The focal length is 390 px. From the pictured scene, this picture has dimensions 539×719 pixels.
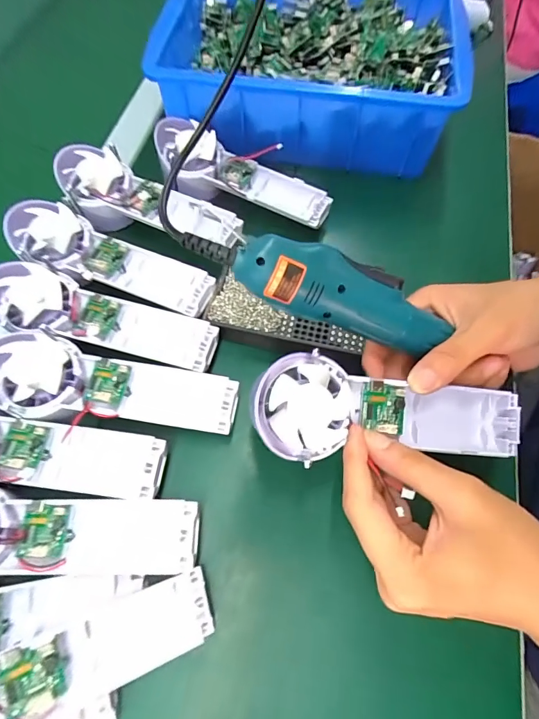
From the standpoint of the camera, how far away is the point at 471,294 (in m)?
0.264

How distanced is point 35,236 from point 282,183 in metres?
0.223

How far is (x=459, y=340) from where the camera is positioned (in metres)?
0.237

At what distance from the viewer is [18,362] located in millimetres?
273

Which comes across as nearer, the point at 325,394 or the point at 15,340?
the point at 325,394

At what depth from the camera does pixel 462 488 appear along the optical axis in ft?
0.655

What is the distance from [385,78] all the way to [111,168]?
0.898ft

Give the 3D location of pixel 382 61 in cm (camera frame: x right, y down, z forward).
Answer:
(11.4, -30.1, 39.5)

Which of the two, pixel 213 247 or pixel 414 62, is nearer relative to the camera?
pixel 213 247

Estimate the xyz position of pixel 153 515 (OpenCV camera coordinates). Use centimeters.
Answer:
(-7.4, 10.0, 24.7)

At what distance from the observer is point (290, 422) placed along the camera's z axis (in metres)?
0.218

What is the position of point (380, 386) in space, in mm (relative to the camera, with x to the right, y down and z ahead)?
(70, 17, 242)

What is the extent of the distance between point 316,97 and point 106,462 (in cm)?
34.4

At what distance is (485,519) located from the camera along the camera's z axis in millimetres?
188

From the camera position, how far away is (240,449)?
289 millimetres

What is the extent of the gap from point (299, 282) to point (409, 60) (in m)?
0.317

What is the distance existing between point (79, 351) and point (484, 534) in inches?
11.19

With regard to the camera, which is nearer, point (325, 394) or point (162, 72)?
point (325, 394)

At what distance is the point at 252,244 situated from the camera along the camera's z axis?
228 millimetres

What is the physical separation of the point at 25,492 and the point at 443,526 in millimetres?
252

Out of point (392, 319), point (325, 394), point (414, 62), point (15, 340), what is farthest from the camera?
point (414, 62)

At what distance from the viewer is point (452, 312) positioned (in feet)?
0.847

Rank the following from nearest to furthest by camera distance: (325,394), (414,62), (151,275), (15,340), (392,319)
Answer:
1. (325,394)
2. (392,319)
3. (15,340)
4. (151,275)
5. (414,62)
